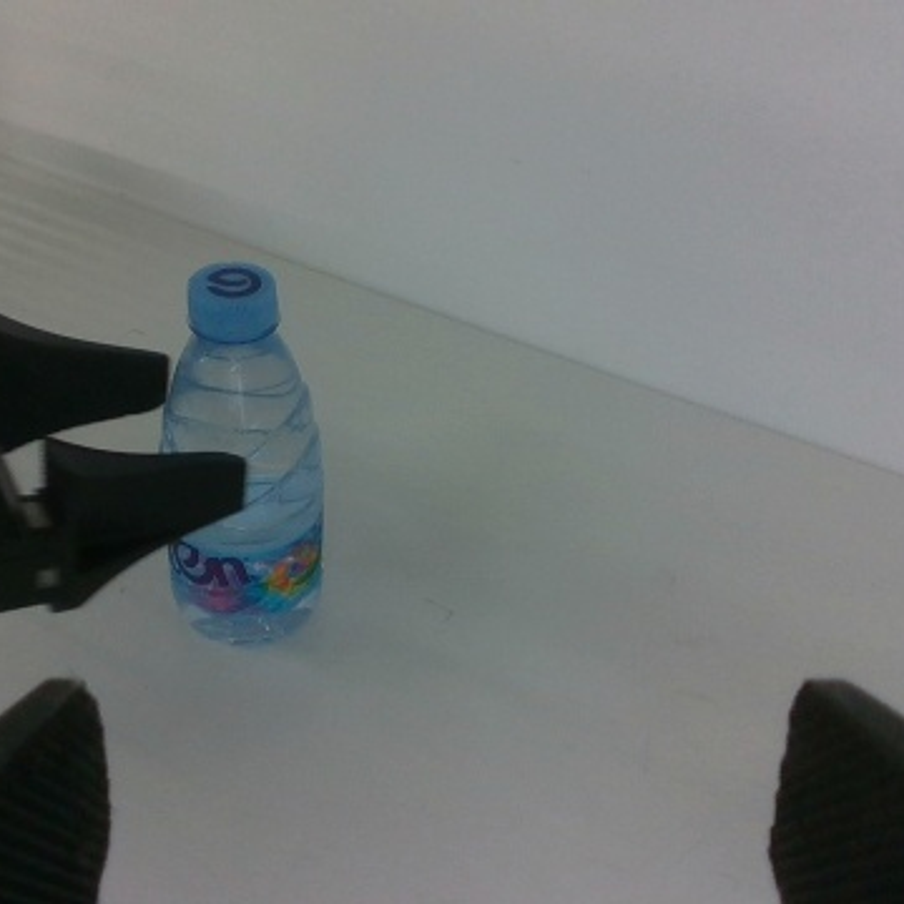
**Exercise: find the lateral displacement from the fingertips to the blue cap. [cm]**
6.2 left

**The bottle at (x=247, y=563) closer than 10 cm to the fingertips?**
nope

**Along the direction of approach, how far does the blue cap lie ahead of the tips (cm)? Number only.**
28.0

